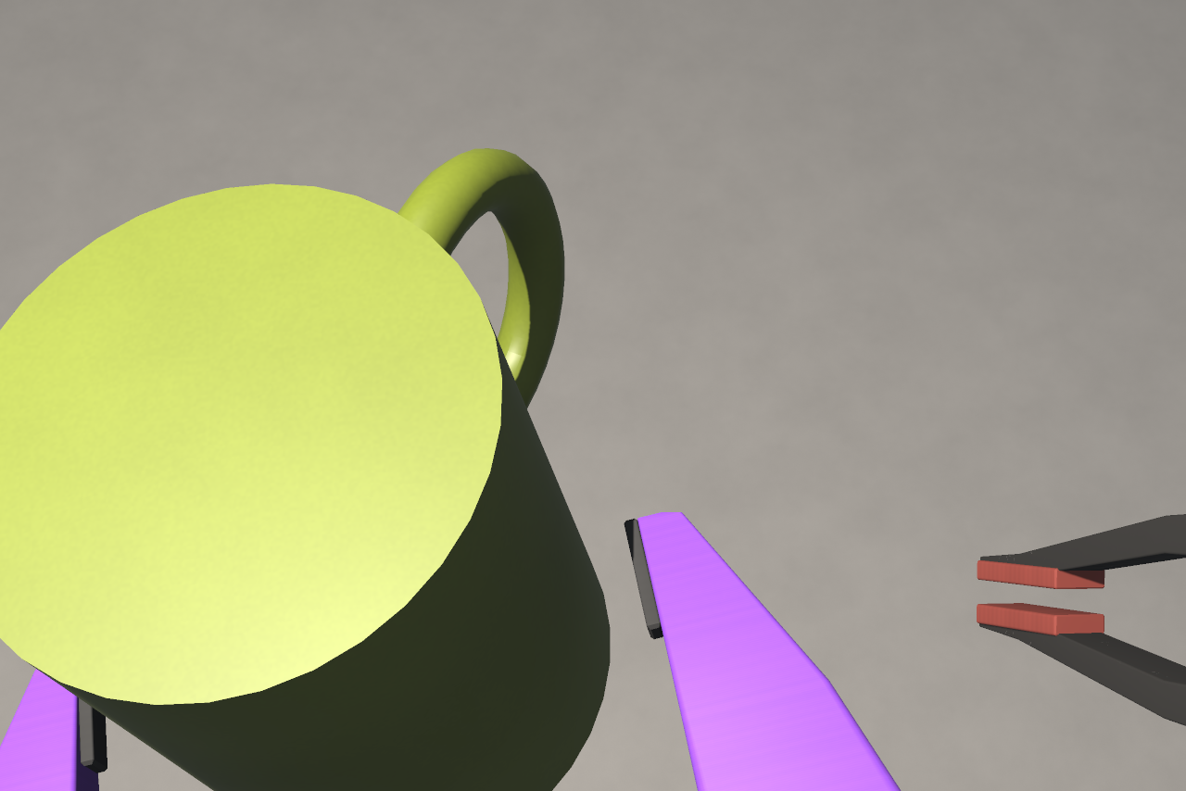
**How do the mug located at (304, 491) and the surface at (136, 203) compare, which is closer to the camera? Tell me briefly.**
I'd say the mug located at (304, 491).

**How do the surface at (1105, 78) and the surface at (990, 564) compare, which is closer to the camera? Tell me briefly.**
I'd say the surface at (990, 564).

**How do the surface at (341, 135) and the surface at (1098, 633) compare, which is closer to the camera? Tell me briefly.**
I'd say the surface at (1098, 633).

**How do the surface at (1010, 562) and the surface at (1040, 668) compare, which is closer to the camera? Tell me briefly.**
I'd say the surface at (1010, 562).

